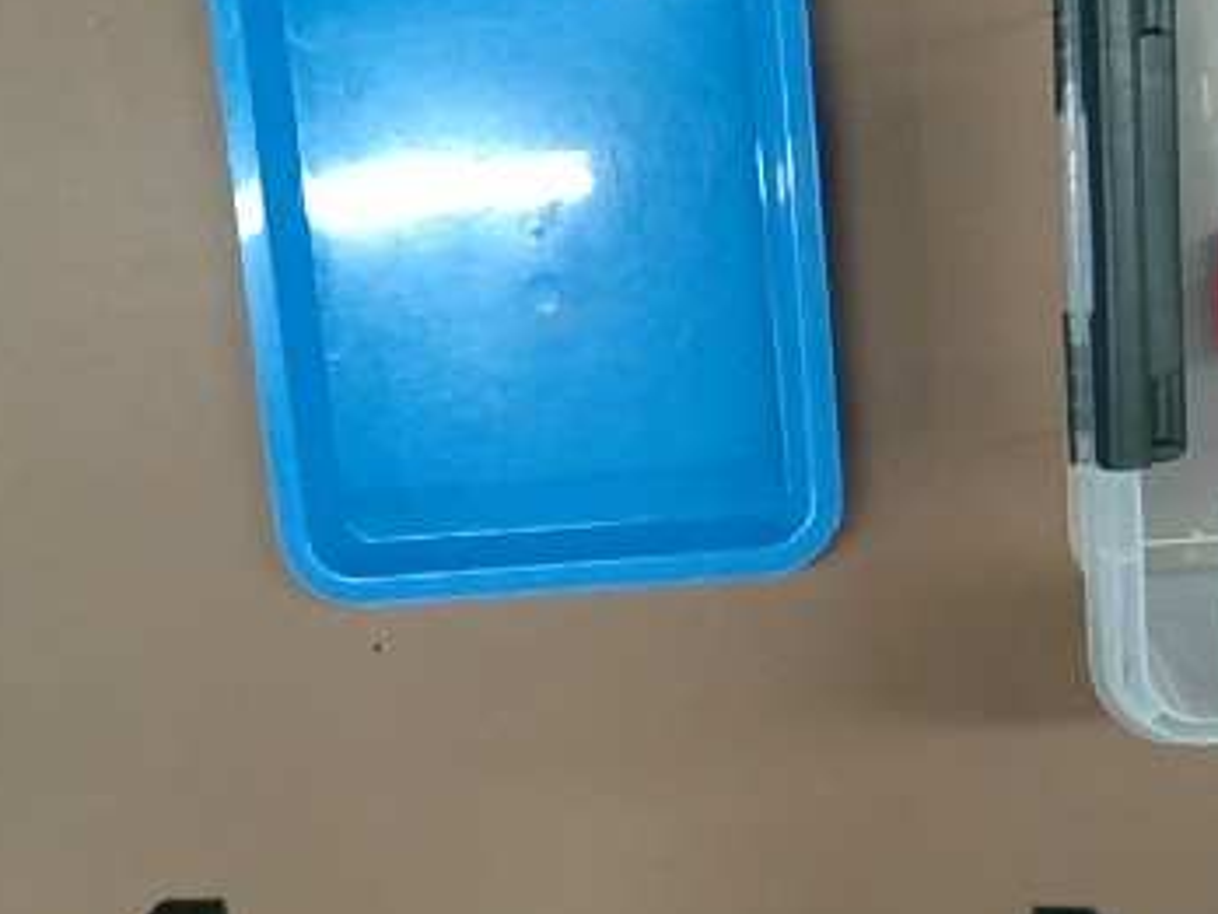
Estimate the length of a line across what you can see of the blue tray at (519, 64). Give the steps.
Actual size ≈ 26.0 cm
Edge pixels: (243, 239), (815, 192)
Size in pixels = sqrt((815 - 243)^2 + (239 - 192)^2) = 574 px
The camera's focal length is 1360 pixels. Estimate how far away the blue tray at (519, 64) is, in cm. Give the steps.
Distance = focal length * actual size / size in pixels = 1360 * 26.0 / 574 = 61.6 cm
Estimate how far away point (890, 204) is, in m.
0.63
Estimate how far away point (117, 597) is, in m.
0.67
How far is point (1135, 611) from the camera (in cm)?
48.0
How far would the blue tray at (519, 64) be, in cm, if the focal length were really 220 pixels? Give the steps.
Distance = focal length * actual size / size in pixels = 220 * 26.0 / 574 = 10.0 cm
